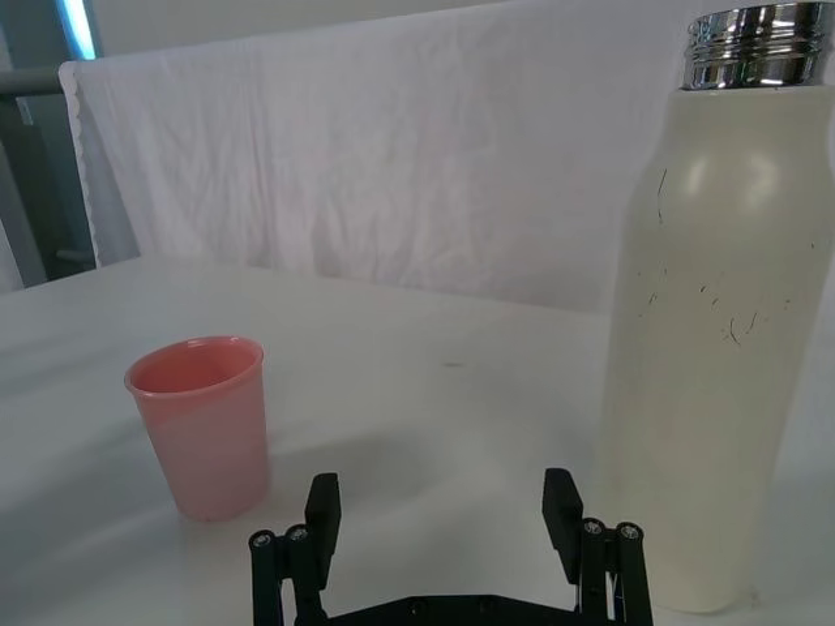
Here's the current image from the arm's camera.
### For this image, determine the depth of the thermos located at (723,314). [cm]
16.2 cm

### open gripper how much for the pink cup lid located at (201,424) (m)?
0.057 m

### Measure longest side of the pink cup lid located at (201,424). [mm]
100 mm

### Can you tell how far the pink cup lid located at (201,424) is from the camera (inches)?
9.8 in

